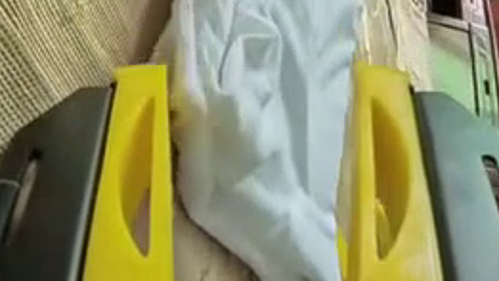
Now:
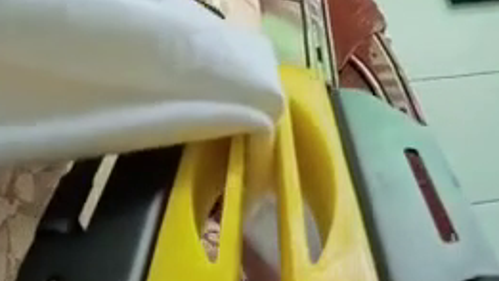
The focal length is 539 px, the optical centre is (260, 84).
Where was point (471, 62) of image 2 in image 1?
out of view
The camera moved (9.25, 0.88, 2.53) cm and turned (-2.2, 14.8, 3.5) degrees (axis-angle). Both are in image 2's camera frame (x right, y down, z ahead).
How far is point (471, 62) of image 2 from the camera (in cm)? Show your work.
Match in image 1: out of view, so can't triangulate
Depth by eye ≈ 200.0 cm
